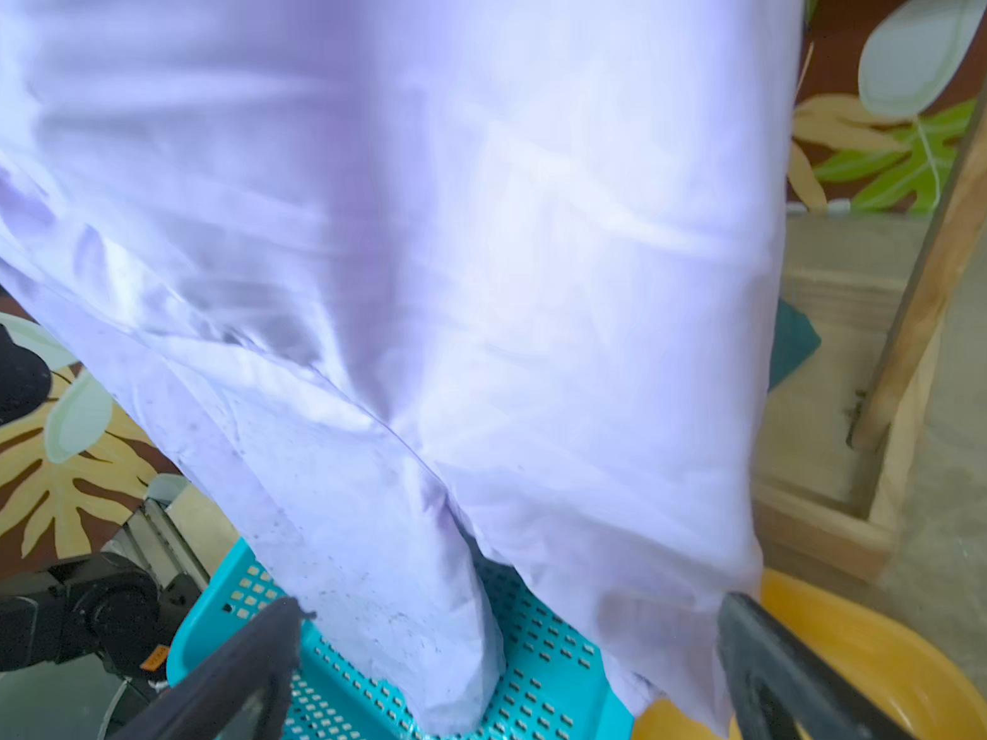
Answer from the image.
<question>The teal basket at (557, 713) closer than 21cm to the fingertips?
a: No
b: Yes</question>
<answer>a: No</answer>
<question>Is the yellow tray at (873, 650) left or right of the robot hand?
a: left
b: right</question>
<answer>b: right</answer>
<question>The yellow tray — how far ahead of the fingertips along the approach axis?
a: 17.9cm
b: 9.5cm</question>
<answer>b: 9.5cm</answer>
<question>To aim straight at the yellow tray, how far up or down in the gripper's own frame should the gripper travel?
a: 15.7cm up
b: 15.7cm down</question>
<answer>b: 15.7cm down</answer>
